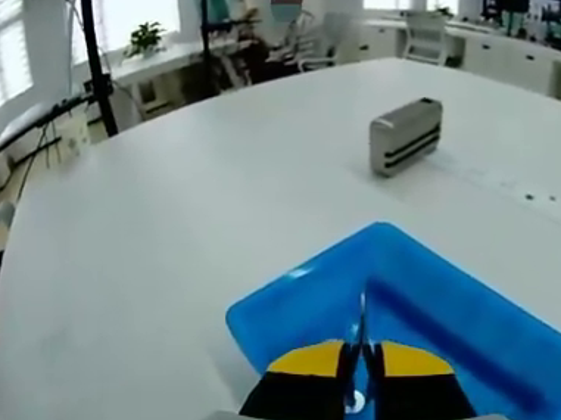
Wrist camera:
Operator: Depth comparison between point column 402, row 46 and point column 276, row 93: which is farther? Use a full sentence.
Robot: Comparing point column 276, row 93 and point column 402, row 46, the more distant object is point column 402, row 46.
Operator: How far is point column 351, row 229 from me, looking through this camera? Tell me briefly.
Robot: The scene depth at point column 351, row 229 is 0.275 metres.
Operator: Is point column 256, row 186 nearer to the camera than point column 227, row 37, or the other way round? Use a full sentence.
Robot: Between point column 227, row 37 and point column 256, row 186, the one more in the foreground is point column 256, row 186.
